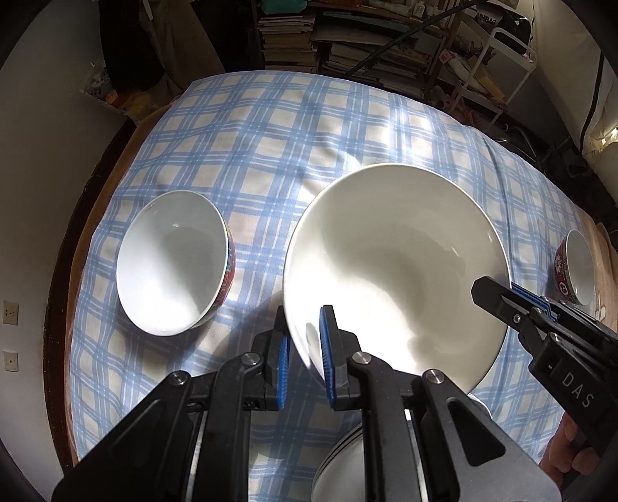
Please report the distance between the lens and point (235,241).

207 mm.

Is distance camera to point (162,267) smaller than 100 mm?

No.

Please tell me the depth of point (253,373) as seen from the camera.

74 mm.

